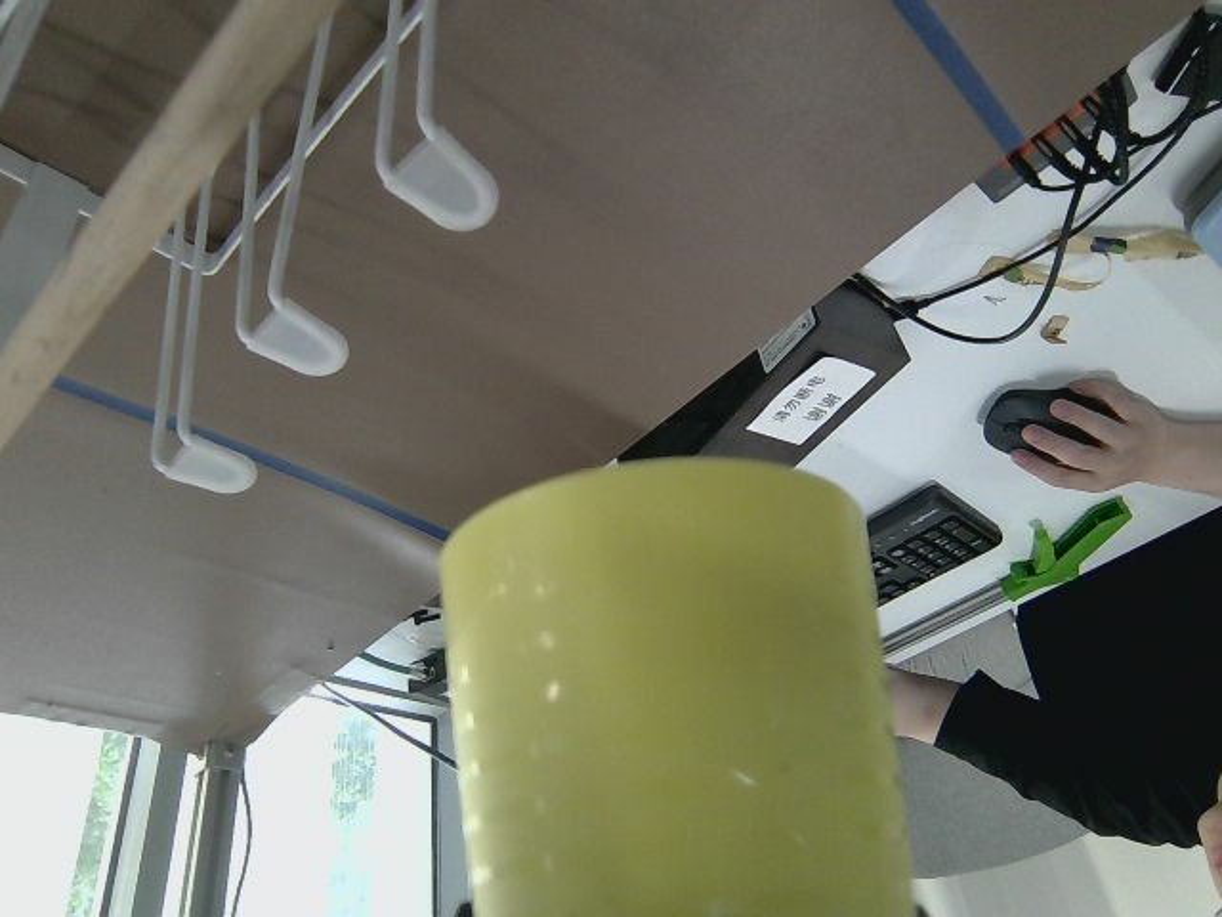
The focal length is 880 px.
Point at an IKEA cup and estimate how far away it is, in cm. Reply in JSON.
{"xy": [669, 709], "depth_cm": 9.9}
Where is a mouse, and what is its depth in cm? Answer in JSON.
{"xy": [1070, 423], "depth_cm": 70.8}
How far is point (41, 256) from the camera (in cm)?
33.1
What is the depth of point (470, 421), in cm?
51.0
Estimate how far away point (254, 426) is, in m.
0.49
